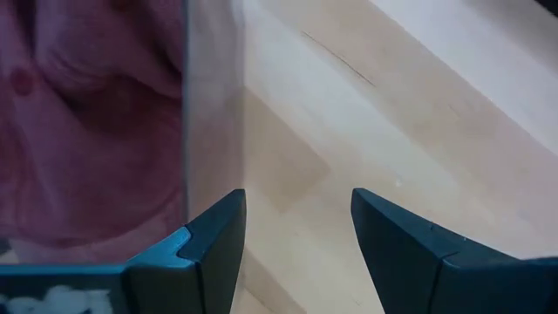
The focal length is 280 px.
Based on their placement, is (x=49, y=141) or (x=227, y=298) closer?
(x=227, y=298)

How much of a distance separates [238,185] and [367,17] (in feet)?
0.42

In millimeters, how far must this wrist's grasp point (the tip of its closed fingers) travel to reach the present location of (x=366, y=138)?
76

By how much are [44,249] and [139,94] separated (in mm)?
120

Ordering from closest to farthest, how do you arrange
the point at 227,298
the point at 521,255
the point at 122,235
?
the point at 227,298
the point at 521,255
the point at 122,235

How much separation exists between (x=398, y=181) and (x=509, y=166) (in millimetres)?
57

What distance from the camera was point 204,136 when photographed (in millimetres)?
175

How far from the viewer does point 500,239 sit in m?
0.15

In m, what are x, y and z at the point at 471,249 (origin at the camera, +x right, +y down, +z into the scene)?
(0.042, 0.020, 0.062)

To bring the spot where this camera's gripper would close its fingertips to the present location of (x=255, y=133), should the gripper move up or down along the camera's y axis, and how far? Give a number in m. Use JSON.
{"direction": "up", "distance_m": 0.034}

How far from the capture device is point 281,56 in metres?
0.17

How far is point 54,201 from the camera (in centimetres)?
18.1

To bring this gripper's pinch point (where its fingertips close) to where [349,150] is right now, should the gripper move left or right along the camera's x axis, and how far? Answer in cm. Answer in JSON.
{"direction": "right", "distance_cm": 3.1}

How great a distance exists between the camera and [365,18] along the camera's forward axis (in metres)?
0.17

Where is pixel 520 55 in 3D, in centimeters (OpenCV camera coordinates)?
(12.9, -5.4, 14.9)

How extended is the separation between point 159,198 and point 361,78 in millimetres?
144

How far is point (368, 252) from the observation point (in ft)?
0.30

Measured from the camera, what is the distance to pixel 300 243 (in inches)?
6.88

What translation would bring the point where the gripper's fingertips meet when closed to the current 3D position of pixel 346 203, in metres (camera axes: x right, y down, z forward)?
(0.030, 0.009, 0.060)

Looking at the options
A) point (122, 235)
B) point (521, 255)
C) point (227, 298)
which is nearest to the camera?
point (227, 298)

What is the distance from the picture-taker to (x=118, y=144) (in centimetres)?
18.0

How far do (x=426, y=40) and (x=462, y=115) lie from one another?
1.83 inches

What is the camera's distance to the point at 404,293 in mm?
72

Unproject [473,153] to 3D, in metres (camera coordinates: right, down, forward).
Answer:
(0.107, -0.002, 0.154)

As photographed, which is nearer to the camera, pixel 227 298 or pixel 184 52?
pixel 227 298

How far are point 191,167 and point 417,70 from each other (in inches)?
5.68

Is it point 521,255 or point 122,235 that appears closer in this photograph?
point 521,255
